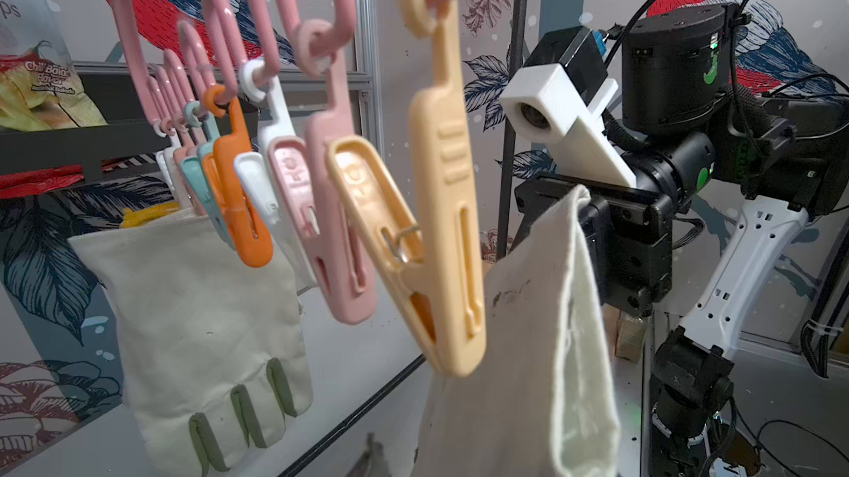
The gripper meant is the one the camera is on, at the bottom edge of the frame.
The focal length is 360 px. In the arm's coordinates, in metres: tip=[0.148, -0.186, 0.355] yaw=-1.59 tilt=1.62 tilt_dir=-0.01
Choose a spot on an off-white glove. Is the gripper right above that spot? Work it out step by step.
Off-white glove: at (209, 314)
Spot straight below the gripper: (477, 452)
Gap right in the picture ≈ -0.217 m
Gap up in the picture ≈ 0.183 m
Picture right, in the arm's axes = (cos(yaw), sin(yaw)) = (cos(-1.59), sin(-1.59)) = (-0.019, -1.000)
Picture up, in the arm's axes = (-sin(yaw), cos(yaw)) = (1.000, -0.019)
Move = gap right · picture right + gap up · picture up = -0.217 · (-0.019, -1.000) + 0.183 · (1.000, -0.019) = (0.187, 0.214) m
Goal = tip + move = (0.148, -0.186) + (0.187, 0.214) = (0.335, 0.028) m
Distance to move = √(0.187² + 0.214²) = 0.284 m
Lined up (within 0.02 m)? 0.284 ≥ 0.02, so no
